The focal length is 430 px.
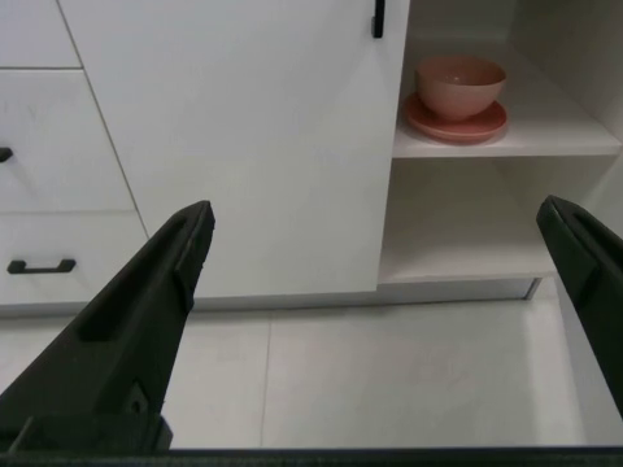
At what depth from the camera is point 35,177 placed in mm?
651

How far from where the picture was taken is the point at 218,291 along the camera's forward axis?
2.612ft

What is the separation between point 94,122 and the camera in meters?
0.593

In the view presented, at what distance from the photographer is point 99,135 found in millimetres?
606

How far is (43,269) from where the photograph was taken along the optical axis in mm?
768

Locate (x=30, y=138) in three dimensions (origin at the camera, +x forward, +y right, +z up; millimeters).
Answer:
(611, -374, 128)

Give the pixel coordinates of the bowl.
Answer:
[462, 84]

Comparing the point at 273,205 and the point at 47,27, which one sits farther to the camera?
the point at 273,205

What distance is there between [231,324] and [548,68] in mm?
826

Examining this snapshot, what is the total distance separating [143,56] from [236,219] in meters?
0.262

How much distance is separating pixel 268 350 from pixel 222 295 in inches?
5.90

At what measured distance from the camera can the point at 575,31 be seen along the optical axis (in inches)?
29.18

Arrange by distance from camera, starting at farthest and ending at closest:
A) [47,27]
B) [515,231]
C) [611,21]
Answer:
[515,231] > [611,21] > [47,27]

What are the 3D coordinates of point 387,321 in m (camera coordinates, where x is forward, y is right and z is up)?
(0.880, 0.160, -0.183)

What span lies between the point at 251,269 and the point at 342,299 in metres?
0.229

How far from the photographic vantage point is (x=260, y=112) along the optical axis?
22.83 inches

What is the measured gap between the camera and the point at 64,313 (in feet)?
2.991

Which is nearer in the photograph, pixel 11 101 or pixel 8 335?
pixel 11 101
